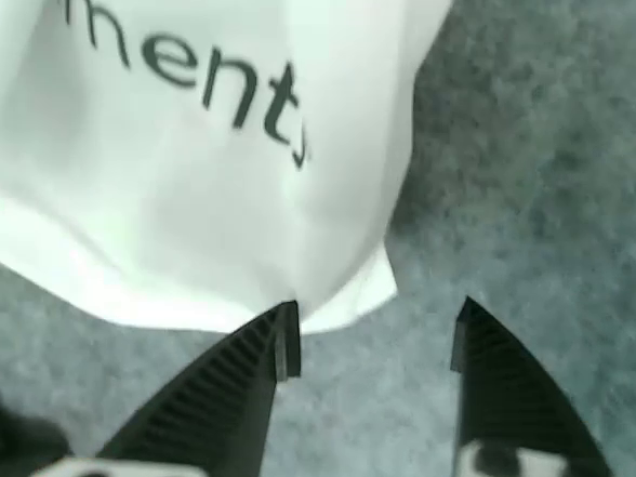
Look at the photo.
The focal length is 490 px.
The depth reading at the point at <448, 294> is fifteen centimetres.
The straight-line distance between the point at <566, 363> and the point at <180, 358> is thirteen centimetres.
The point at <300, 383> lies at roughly seventeen centimetres from the camera.
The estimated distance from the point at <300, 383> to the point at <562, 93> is twelve centimetres.
